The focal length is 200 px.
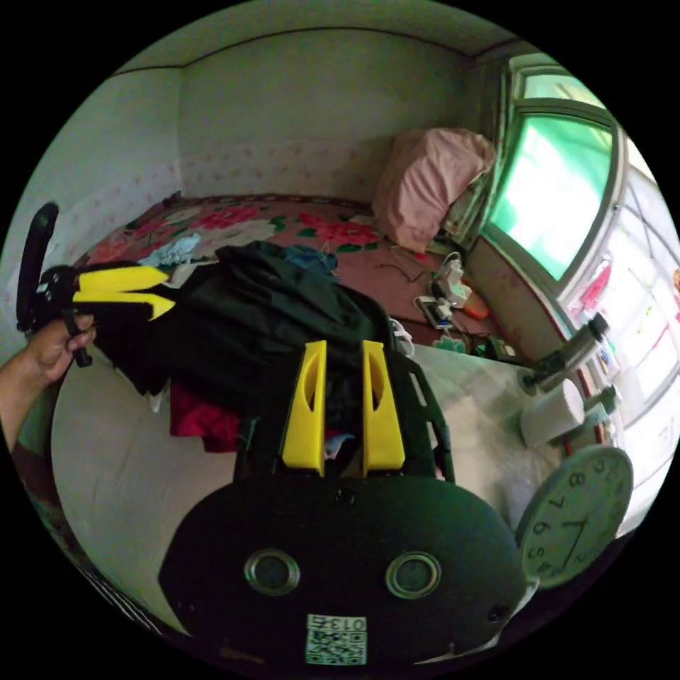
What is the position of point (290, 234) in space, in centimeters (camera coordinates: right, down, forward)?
(-32.6, -69.1, 108.9)

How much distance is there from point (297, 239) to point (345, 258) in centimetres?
33.9

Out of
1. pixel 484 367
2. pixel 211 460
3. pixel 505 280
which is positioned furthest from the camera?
pixel 505 280

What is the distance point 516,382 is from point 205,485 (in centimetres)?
86.1

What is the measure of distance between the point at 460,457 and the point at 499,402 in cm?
21.6

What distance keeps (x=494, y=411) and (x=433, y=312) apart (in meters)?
0.45

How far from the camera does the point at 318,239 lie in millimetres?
1087

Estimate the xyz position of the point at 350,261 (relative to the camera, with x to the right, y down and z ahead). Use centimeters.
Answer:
(3.6, -43.4, 96.6)

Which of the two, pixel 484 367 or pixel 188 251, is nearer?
pixel 484 367

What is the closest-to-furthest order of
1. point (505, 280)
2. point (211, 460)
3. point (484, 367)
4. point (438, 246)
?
point (211, 460) → point (484, 367) → point (505, 280) → point (438, 246)

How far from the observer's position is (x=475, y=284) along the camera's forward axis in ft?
3.38

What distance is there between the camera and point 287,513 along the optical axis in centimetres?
4.0

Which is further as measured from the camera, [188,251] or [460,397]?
[188,251]

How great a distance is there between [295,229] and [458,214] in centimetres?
107.9

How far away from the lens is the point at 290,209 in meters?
1.38

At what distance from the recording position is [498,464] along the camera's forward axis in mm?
339

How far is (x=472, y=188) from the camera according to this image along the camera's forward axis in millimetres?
883

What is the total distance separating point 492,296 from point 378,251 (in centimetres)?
70.7

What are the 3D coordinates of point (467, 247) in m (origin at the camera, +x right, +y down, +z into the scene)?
(0.834, -0.664, 1.087)

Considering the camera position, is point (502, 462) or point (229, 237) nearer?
point (502, 462)

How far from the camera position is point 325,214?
1.37 m

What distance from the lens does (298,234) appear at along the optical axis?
1103 millimetres

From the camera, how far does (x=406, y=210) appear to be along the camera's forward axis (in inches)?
42.34
